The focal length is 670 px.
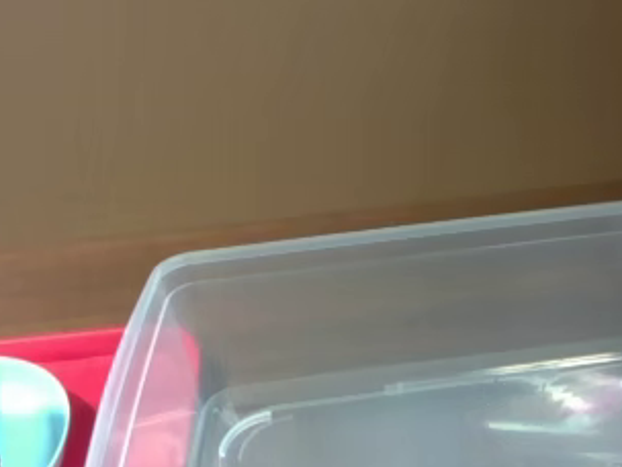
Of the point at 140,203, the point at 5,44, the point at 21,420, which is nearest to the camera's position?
the point at 21,420

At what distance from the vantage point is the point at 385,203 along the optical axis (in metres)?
0.640

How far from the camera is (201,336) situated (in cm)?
37.6

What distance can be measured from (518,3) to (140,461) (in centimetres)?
48.2

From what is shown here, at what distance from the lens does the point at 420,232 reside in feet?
1.177

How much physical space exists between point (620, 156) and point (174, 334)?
48.1 cm

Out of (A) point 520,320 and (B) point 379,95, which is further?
(B) point 379,95

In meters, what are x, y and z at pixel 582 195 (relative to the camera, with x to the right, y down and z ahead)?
(0.257, -0.036, 0.623)

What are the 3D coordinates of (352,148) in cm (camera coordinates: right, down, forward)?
(3.9, -7.9, 61.4)

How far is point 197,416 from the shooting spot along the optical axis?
14.39 inches

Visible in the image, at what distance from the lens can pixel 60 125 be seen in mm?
596

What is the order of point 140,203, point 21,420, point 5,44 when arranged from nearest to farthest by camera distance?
point 21,420 → point 5,44 → point 140,203

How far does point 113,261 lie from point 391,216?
0.833ft

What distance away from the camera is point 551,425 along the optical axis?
354 millimetres

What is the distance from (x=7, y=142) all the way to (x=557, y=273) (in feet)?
1.590

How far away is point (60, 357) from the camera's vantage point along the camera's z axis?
0.449 metres

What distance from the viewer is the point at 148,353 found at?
293 mm

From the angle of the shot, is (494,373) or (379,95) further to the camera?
(379,95)

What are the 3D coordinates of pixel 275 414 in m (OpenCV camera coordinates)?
(-0.020, 0.104, 0.383)

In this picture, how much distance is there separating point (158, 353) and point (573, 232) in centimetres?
22.6

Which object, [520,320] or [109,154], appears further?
[109,154]

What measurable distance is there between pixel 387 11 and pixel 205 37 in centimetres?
15.7

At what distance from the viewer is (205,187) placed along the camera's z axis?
0.626 m
